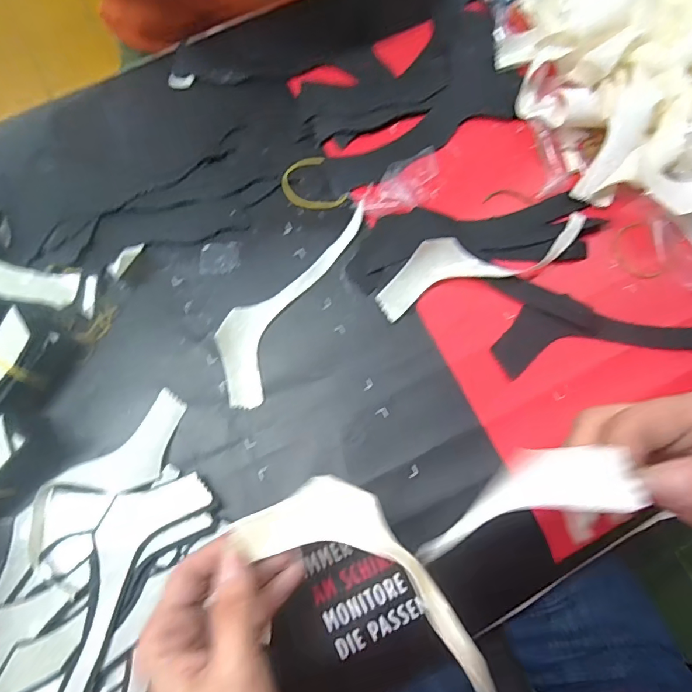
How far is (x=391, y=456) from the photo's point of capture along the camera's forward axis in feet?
1.078

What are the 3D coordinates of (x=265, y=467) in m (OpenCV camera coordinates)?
(-0.058, 0.089, 0.328)

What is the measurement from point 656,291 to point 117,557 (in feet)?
1.424

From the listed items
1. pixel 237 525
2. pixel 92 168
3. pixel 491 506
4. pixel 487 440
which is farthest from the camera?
pixel 92 168

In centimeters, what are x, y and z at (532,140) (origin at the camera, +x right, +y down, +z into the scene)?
(15.6, -16.9, 39.9)

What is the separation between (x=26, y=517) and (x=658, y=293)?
0.485m

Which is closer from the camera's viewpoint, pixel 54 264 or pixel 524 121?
pixel 54 264

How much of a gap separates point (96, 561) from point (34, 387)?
129 millimetres

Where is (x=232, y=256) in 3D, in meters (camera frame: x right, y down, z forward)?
(-0.090, -0.069, 0.375)

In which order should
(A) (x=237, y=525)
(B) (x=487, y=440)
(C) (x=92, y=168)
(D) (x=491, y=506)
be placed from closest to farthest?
(D) (x=491, y=506), (A) (x=237, y=525), (B) (x=487, y=440), (C) (x=92, y=168)

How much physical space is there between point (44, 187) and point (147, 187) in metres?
0.084

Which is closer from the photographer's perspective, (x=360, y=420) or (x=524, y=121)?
(x=360, y=420)

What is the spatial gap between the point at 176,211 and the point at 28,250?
11.2cm

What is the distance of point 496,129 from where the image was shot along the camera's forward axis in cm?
40.6

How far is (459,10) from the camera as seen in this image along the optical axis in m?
0.435

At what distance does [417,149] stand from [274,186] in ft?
0.398

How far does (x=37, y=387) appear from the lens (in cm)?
33.0

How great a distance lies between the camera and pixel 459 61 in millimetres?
416

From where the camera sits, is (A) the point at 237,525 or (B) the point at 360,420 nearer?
(A) the point at 237,525

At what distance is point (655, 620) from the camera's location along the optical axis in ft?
1.385

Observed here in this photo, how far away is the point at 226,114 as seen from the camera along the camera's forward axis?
0.408 m

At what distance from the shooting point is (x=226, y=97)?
0.414 m

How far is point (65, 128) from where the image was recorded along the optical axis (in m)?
0.411
